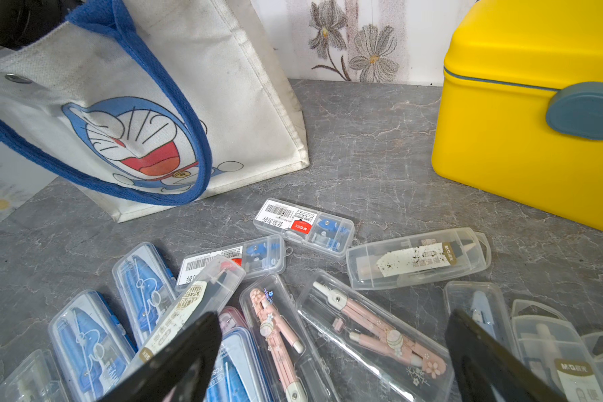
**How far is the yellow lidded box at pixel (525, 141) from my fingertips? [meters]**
0.211 m.

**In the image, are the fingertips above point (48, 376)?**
Yes.

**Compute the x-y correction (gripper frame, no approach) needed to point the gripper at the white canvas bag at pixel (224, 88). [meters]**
0.112 m to the left; 0.076 m up.

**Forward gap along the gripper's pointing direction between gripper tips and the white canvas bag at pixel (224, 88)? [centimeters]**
19.9 cm.

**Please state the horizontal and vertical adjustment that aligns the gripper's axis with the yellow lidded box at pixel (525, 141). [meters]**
0.162 m to the right; 0.042 m up.

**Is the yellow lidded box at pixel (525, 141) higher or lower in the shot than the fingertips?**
Higher.

